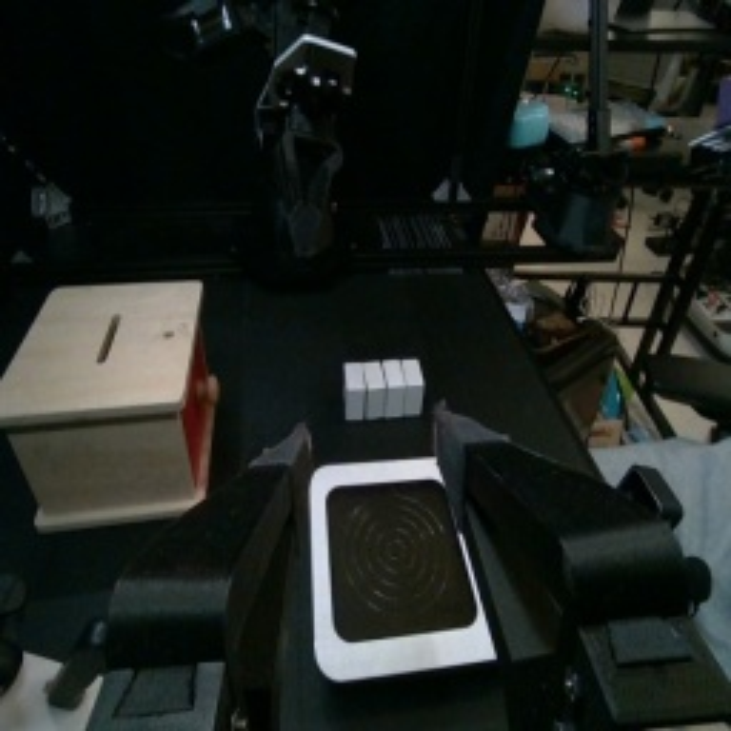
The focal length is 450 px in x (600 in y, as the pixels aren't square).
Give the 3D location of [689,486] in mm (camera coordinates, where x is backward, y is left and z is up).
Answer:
(-513, -374, -103)

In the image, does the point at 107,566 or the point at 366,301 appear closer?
the point at 107,566

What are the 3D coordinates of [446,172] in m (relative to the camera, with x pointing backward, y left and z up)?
(-0.945, -0.169, 0.311)

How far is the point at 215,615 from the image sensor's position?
6.9 centimetres

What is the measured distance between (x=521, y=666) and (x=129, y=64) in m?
0.887

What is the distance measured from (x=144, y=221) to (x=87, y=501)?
1.695 ft

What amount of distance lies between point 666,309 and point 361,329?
1.727 m

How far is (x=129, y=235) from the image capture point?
2.540ft

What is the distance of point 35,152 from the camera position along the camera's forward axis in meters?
0.776

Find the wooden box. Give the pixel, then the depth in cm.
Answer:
(109,395), 36.6 cm

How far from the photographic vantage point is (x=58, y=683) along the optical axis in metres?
0.210

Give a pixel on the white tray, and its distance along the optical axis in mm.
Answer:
[389,558], 378 mm

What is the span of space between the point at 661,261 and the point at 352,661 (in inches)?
139.40

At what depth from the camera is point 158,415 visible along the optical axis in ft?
1.236

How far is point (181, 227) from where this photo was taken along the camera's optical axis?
0.805m

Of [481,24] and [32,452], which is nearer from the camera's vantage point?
[32,452]

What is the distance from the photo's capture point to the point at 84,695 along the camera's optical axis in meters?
0.221

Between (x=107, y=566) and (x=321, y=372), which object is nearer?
(x=107, y=566)

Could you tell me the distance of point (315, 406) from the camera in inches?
21.18
